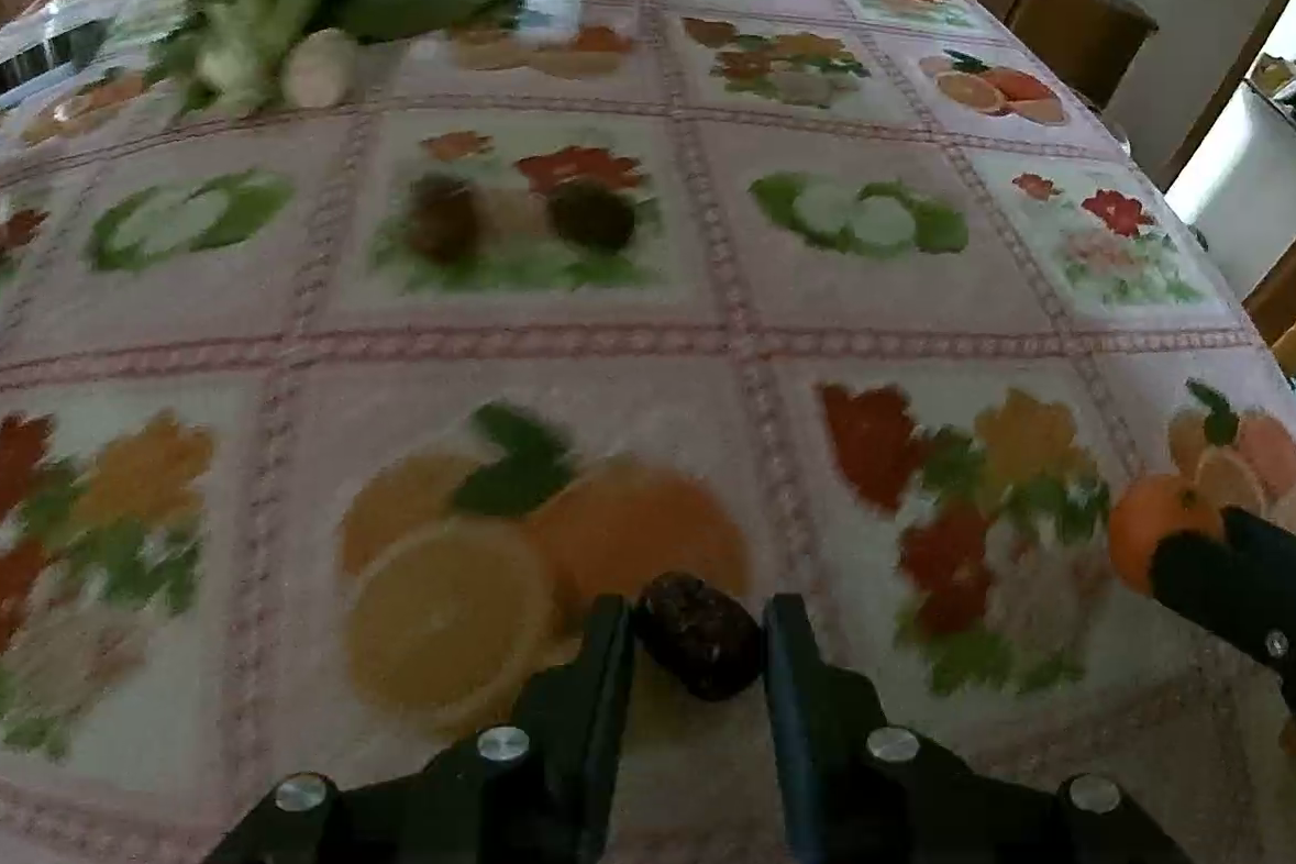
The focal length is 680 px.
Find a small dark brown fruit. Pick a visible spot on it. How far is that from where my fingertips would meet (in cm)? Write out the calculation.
Where the fingertips would meet: pixel (692, 616), depth ≈ 13.1 cm
Small dark brown fruit: pixel (700, 648), depth ≈ 11.2 cm
Forward = object depth - fingertip depth = 11.2 - 13.1 = -1.9 cm
Right of the fingertips ≈ 0.1 cm
Down from the fingertips ≈ 0.1 cm
Total distance = √(forward² + right² + down²) = √((-1.9)² + 0.1² + 0.1²) = 1.9 cm
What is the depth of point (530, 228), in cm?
18.9
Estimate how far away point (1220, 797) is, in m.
0.126
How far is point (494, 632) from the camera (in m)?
0.127
